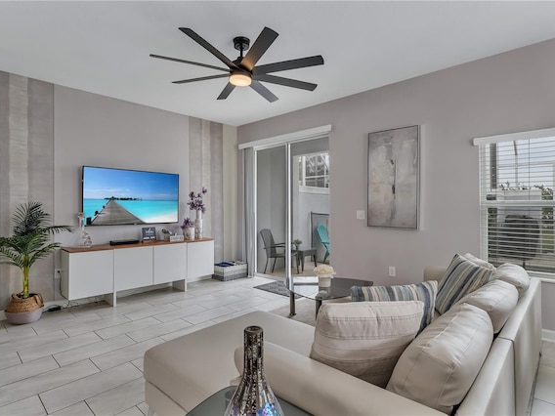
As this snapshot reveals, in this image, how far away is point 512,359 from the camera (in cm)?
135

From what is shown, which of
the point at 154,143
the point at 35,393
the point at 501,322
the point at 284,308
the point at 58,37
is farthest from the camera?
the point at 154,143

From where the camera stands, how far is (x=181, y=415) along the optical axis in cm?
148

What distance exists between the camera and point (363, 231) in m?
4.17

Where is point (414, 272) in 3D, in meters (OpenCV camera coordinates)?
(1.60, 0.76, 3.71)

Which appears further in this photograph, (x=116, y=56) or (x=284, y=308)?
(x=284, y=308)

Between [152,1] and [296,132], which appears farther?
[296,132]

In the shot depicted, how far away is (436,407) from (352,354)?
28 centimetres

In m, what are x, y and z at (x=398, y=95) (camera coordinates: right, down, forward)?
(1.46, -1.37, 3.85)

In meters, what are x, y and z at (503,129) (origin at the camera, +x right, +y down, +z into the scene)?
(2.22, -0.77, 3.13)

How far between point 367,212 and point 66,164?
3832mm

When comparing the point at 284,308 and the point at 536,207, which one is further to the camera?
the point at 284,308

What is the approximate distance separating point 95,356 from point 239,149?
4.12 meters

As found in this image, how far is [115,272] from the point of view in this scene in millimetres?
3863

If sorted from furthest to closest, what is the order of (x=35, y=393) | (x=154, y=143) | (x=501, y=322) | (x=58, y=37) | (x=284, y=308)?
(x=154, y=143), (x=284, y=308), (x=58, y=37), (x=35, y=393), (x=501, y=322)

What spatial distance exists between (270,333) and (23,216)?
332cm

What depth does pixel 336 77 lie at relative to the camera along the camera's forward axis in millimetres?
3667

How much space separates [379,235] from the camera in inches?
158

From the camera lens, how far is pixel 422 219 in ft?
12.0

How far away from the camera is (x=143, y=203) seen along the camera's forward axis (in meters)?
4.48

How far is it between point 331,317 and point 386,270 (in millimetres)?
3075

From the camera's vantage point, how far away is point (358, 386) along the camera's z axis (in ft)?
3.30

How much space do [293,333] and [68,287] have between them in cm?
290
